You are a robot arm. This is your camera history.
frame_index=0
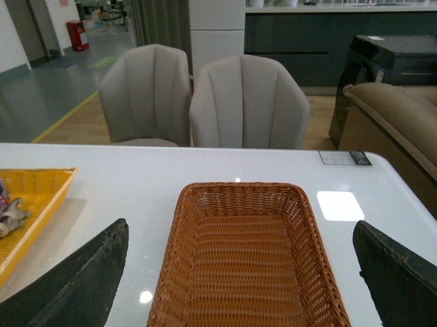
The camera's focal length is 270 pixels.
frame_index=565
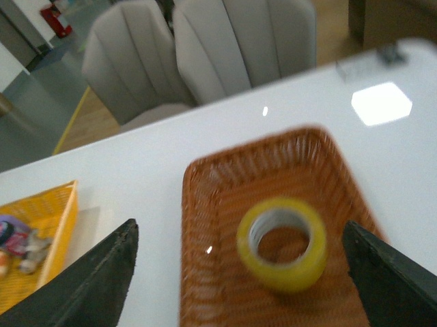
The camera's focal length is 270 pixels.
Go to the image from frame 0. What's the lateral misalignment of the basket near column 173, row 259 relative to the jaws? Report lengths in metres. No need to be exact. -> left by 0.08 meters
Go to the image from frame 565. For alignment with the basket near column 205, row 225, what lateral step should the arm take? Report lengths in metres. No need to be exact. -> left by 0.03 meters
